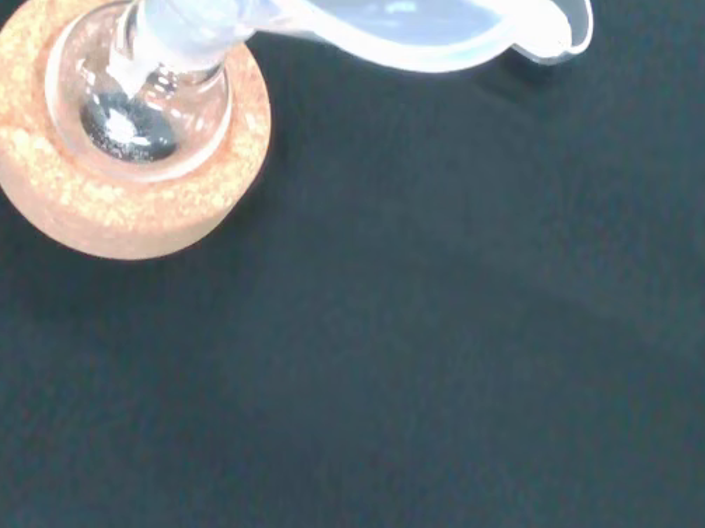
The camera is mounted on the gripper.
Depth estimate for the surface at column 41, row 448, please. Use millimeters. 239 mm
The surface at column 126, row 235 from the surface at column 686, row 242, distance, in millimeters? 229 mm
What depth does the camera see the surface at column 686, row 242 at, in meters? 0.351 m
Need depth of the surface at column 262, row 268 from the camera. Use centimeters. 27.7 cm
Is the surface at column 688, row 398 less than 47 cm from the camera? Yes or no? yes
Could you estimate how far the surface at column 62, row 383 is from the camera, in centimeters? 24.6 cm
